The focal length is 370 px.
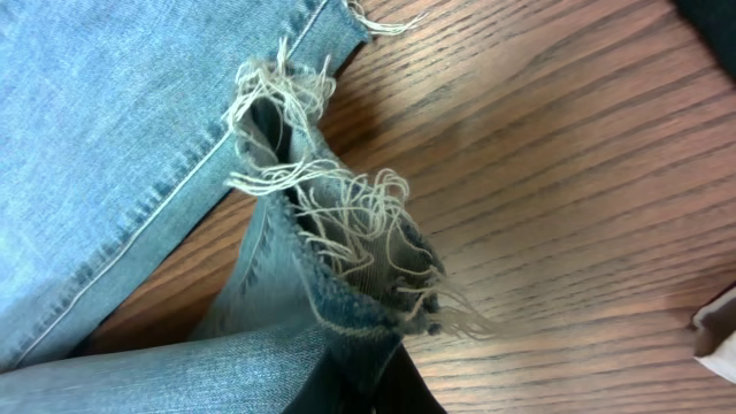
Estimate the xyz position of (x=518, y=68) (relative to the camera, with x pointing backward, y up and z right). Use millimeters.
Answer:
(-147, 54, 61)

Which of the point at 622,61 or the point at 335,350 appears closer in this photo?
the point at 335,350

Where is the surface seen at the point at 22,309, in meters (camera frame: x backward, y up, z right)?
(-0.269, -0.076, -0.249)

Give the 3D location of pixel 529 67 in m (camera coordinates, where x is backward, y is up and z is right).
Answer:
(-0.146, 0.054, 0.065)

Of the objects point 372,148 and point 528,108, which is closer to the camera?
point 528,108

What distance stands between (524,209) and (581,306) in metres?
0.052

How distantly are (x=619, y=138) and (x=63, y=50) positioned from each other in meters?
0.273

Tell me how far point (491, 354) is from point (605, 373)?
0.051 m

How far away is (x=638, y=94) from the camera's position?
0.458 ft

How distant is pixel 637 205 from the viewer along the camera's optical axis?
0.492 ft

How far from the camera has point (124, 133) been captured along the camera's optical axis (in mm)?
201

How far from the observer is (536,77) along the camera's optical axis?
14.7 cm

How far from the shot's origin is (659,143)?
5.60 inches

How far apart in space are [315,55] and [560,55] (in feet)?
0.327

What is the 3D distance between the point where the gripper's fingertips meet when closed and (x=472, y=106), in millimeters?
107

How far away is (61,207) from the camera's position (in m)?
0.230

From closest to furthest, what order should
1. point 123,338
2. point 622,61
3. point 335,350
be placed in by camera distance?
point 335,350 < point 622,61 < point 123,338

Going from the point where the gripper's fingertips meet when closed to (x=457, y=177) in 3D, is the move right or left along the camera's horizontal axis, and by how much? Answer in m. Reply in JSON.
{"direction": "right", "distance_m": 0.041}

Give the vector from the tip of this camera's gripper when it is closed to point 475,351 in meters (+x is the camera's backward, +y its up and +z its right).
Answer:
(-0.092, -0.039, 0.056)

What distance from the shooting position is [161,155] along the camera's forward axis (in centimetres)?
20.0

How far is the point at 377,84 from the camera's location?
163 millimetres

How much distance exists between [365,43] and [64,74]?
17.0 cm

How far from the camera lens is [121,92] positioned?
19.5 cm

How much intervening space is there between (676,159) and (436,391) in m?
0.155

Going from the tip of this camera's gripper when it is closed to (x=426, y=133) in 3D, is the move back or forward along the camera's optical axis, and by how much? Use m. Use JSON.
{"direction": "forward", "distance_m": 0.069}

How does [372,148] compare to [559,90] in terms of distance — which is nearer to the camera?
[559,90]

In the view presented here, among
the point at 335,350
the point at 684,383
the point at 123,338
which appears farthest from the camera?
the point at 123,338
